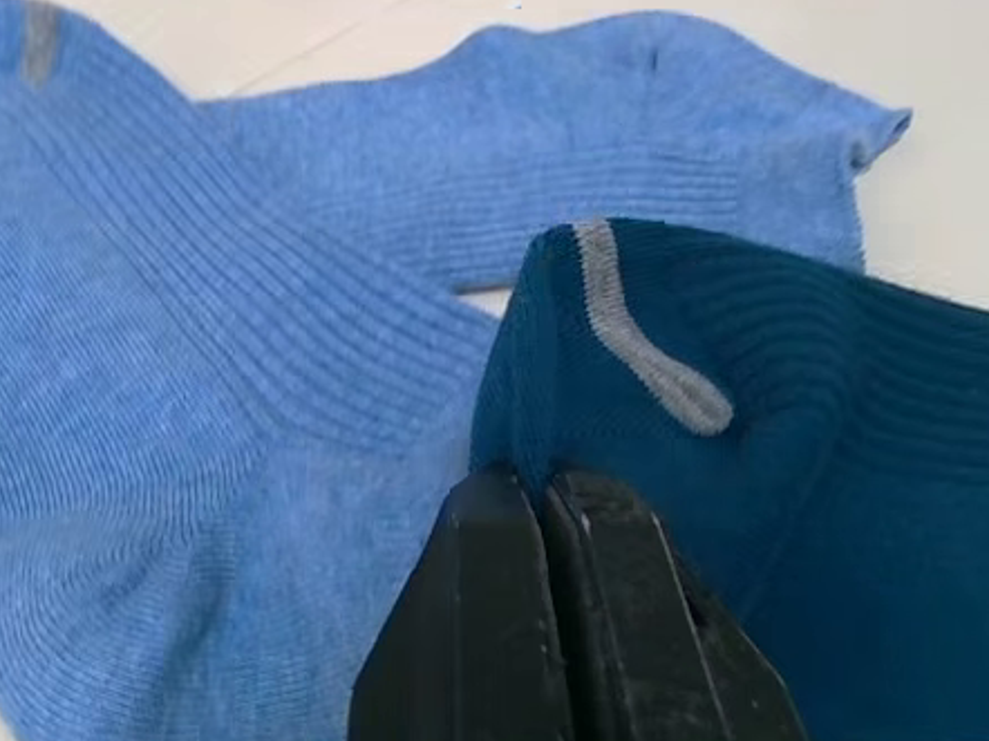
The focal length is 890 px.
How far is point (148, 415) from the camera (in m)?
0.144
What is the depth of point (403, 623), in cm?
6.9
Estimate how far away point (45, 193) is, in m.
0.178
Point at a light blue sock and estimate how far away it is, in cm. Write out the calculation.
Position in the image: (645, 113)
Edge pixels: (243, 166), (900, 132)
Size in pixels = sqrt((900 - 243)^2 + (166 - 132)^2) = 658 px
Actual size: about 14.0 cm
Depth = focal length * actual size / size in pixels = 890 * 14.0 / 658 = 18.9 cm
